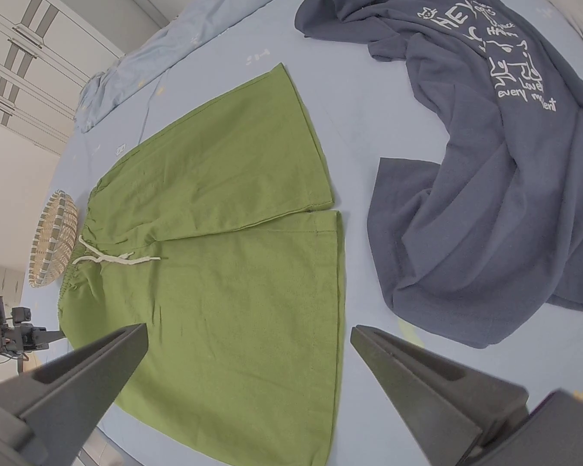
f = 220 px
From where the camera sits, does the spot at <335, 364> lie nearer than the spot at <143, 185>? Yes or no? Yes.
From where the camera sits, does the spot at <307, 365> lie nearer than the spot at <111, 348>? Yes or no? No.
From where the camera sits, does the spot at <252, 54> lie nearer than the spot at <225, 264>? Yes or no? No.
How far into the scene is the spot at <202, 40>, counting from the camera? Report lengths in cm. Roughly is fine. 44 cm.
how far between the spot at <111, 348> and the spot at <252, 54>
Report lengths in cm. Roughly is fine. 49 cm.
